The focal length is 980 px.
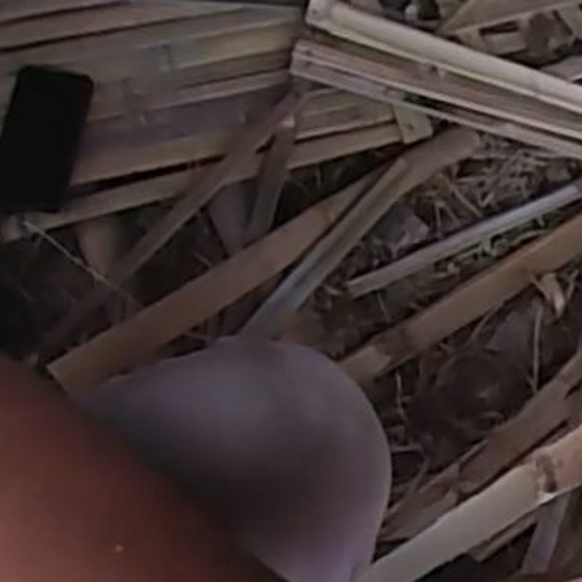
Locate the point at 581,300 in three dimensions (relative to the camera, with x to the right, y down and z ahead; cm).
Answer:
(29.0, 1.0, 97.2)

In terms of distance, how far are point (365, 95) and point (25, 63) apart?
369 mm

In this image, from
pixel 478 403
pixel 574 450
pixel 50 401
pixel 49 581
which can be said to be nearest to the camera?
pixel 49 581

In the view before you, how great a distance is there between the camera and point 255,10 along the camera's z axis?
108.6 cm

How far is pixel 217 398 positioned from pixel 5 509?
9.3 centimetres

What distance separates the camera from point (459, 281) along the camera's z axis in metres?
1.003

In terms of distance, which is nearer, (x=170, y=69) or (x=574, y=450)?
(x=574, y=450)

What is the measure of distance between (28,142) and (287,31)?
30.2 centimetres

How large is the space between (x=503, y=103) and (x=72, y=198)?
46.7cm

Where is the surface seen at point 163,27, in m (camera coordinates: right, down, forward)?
(-0.138, -0.285, 1.071)

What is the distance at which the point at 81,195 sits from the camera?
101.5cm

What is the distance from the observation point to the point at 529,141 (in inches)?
41.77

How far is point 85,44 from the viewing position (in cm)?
106.5

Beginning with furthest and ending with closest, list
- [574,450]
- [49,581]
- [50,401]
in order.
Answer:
1. [574,450]
2. [50,401]
3. [49,581]

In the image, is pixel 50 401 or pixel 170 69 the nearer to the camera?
pixel 50 401

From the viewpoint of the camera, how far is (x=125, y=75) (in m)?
1.066

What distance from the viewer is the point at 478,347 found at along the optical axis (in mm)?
980

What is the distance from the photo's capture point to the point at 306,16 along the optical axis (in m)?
1.059

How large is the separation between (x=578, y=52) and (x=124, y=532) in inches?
37.90

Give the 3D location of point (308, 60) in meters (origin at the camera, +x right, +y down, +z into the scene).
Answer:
(0.018, -0.244, 1.044)

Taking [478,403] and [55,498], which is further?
[478,403]

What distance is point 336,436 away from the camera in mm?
383

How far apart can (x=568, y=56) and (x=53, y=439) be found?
918 millimetres
